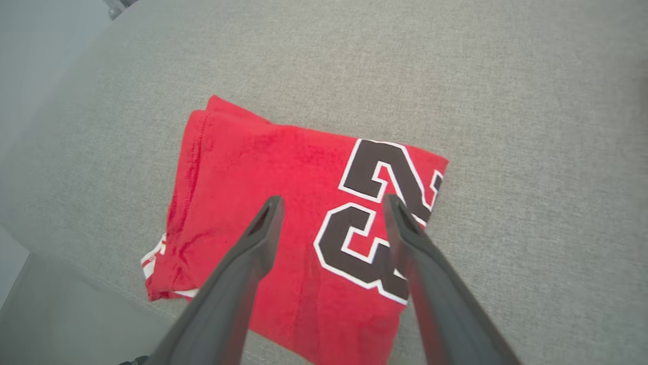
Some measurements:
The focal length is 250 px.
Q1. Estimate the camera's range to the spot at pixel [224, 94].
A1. 0.279 meters

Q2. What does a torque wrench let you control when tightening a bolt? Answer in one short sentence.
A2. It lets you control how much turning force is applied to the bolt.

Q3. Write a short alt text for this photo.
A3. A folded piece of sportswear with large printed numerals lies on a grey surface beneath two gripper fingers.

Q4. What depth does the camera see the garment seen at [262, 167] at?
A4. 0.198 meters

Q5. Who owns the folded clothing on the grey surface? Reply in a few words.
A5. Can't tell from the photo.

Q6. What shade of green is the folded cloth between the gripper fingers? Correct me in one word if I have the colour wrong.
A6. Red

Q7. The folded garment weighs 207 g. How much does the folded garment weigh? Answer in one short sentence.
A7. The folded garment weighs 207 g.

